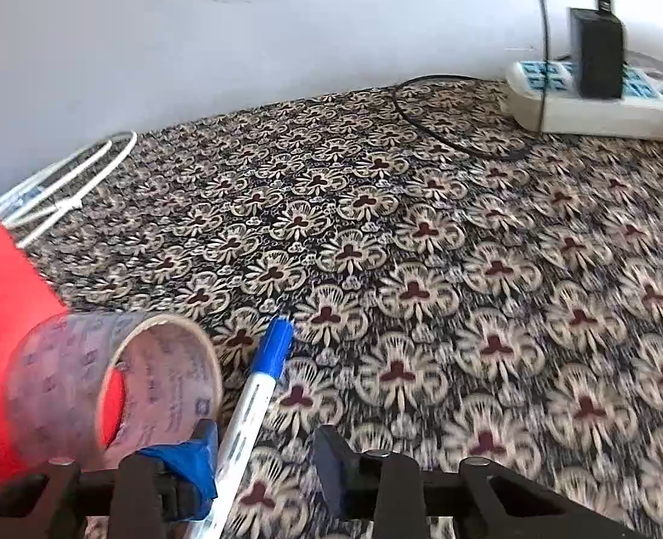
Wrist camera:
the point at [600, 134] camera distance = 0.304 meters
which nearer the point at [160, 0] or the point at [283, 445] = the point at [283, 445]
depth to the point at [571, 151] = 0.299 meters
